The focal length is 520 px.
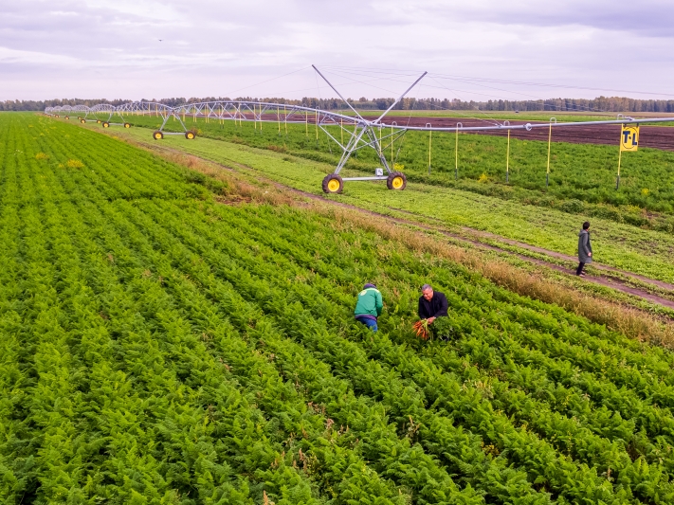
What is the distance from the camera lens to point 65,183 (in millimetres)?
26773

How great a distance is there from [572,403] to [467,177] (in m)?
25.2

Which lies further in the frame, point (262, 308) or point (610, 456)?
point (262, 308)

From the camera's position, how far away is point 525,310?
11310 mm

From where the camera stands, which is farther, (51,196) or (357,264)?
(51,196)

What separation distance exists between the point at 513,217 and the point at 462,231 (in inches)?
147

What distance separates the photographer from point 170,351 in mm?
9815

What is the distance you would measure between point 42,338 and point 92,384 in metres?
2.25

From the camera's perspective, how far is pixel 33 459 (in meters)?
6.79

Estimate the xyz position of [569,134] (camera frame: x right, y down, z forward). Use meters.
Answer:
(26.16, -13.34, 58.47)

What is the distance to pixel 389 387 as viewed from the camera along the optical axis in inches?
332

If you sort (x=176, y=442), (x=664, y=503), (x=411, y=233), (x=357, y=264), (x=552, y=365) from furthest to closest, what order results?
(x=411, y=233) > (x=357, y=264) > (x=552, y=365) > (x=176, y=442) > (x=664, y=503)

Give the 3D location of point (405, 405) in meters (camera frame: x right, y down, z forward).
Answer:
(1.06, 2.36, 8.05)

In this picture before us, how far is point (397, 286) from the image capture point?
1303cm

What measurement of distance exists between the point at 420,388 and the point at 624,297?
24.2 ft

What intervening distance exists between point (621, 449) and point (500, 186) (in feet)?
75.1

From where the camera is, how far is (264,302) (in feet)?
39.8

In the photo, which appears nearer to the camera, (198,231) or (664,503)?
(664,503)

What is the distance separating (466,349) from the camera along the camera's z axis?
984cm

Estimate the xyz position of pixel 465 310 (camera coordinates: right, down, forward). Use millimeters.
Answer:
(2885, 1294, 11633)

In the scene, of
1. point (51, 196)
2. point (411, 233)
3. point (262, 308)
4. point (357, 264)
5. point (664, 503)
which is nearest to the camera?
point (664, 503)

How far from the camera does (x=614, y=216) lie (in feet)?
71.2

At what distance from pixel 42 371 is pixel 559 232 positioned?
57.0 feet
